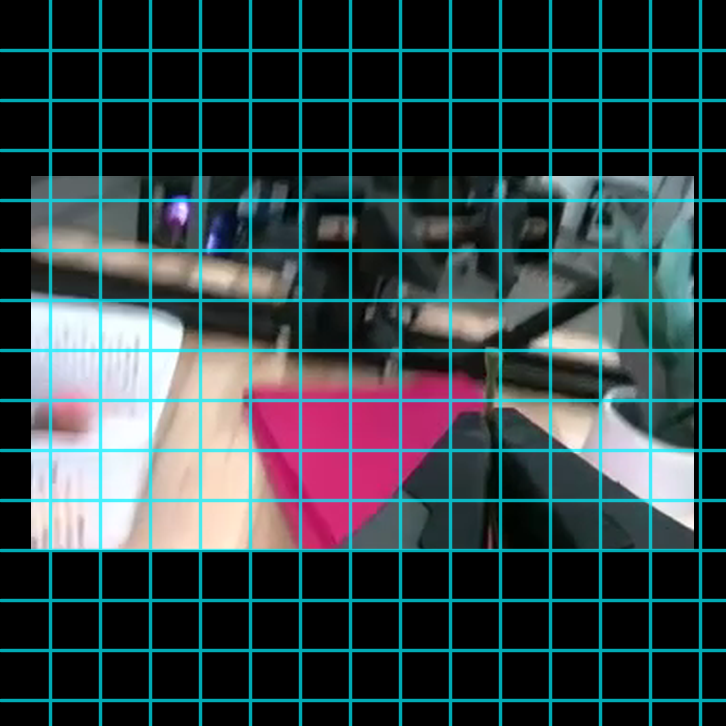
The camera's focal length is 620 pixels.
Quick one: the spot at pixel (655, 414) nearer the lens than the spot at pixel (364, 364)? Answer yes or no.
yes
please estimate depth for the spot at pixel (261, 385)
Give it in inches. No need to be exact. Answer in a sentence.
The range from the camera to the spot at pixel (261, 385) is 21 in.
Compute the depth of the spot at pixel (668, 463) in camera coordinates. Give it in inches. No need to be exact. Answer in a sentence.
The spot at pixel (668, 463) appears at a camera distance of 17 in.
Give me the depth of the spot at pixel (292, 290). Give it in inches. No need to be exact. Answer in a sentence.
Relative to the camera, the spot at pixel (292, 290) sits at a depth of 27 in.
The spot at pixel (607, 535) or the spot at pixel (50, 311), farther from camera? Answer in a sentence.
When the spot at pixel (607, 535) and the spot at pixel (50, 311) are compared by camera distance, the farther is the spot at pixel (50, 311).
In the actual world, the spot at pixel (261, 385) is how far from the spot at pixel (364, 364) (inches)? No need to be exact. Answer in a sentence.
The spot at pixel (261, 385) and the spot at pixel (364, 364) are 5 in apart.
